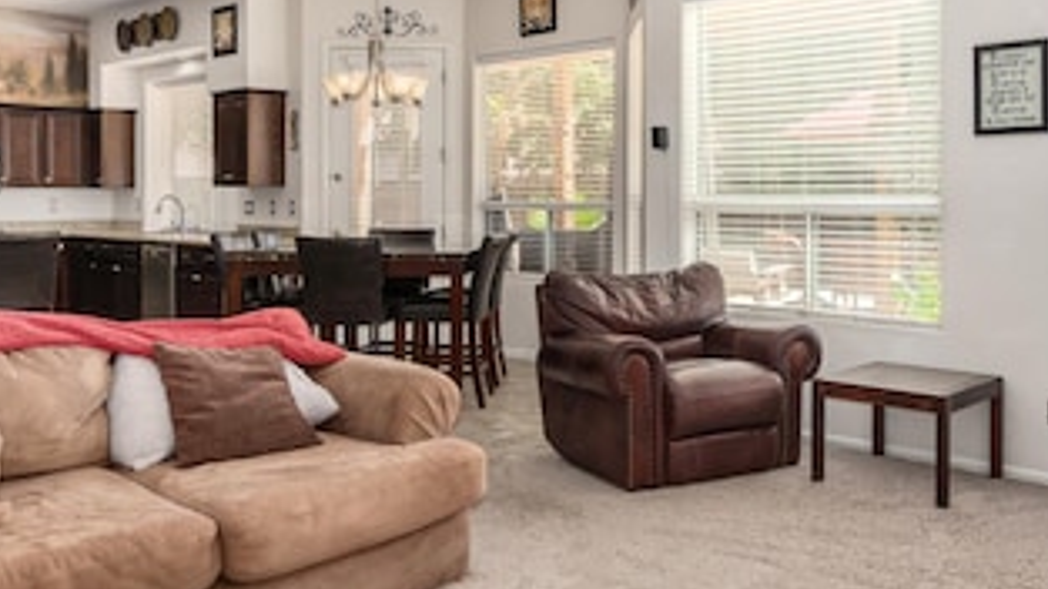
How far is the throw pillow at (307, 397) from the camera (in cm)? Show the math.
Edges: (285, 359), (327, 425)
True size ≈ 24.1 cm
Size in the image = √((327 - 285)² + (425 - 359)²) = 78 px
Focal length ≈ 1050 px
Depth = focal length × true size / size in the image = 1050 × 24.1 / 78 = 324.4 cm
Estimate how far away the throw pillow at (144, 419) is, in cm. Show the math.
Edges: (137, 355), (142, 470)
True size ≈ 32.5 cm
Size in the image = √((142 - 137)² + (470 - 355)²) = 115 px
Depth = focal length × true size / size in the image = 1050 × 32.5 / 115 = 296.7 cm
